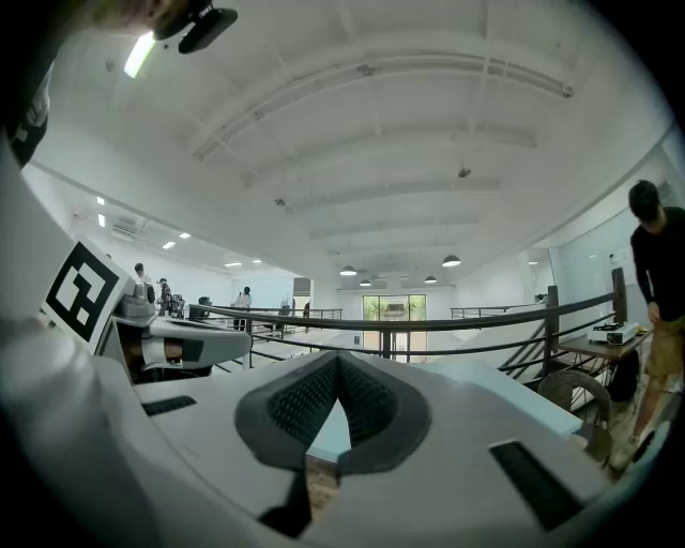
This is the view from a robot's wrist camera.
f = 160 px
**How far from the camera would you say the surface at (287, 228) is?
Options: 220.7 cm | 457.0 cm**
457.0 cm

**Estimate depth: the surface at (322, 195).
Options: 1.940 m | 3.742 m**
3.742 m

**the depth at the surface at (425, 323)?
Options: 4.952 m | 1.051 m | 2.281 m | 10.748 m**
1.051 m

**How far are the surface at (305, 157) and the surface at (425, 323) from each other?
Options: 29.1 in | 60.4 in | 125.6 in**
125.6 in

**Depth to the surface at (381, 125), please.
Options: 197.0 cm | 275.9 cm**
197.0 cm

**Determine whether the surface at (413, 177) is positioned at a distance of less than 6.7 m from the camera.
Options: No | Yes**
Yes

